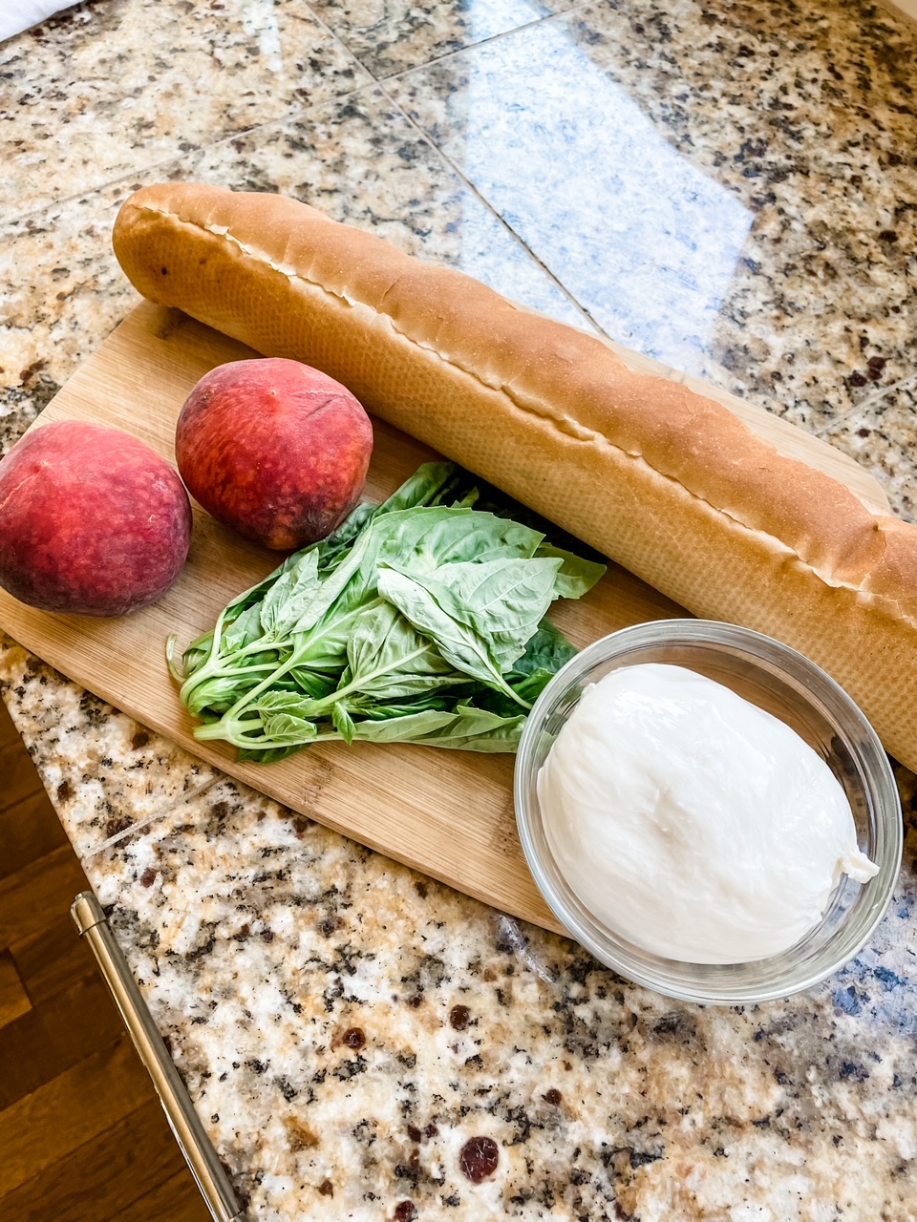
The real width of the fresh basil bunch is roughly nine centimetres.
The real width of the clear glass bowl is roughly fourteen centimetres.
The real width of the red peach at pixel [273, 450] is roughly seven centimetres.
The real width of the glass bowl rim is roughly fourteen centimetres.
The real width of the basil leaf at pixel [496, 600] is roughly four centimetres.
